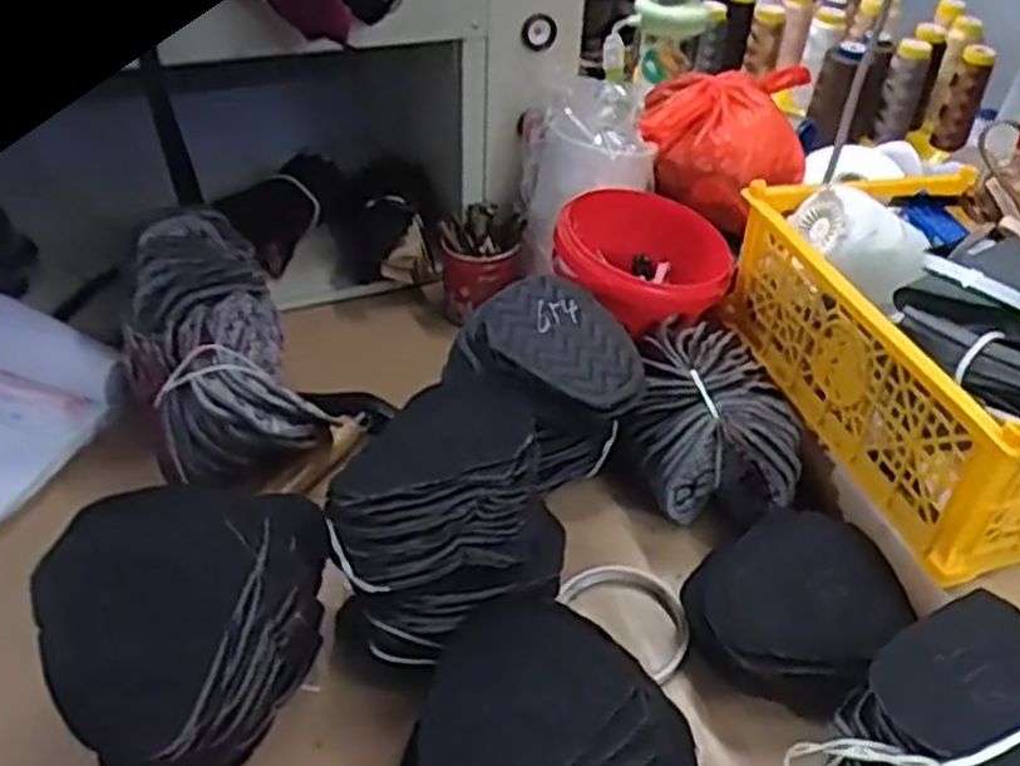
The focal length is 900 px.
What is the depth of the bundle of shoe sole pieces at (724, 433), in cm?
60.7
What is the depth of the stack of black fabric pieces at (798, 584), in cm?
52.4
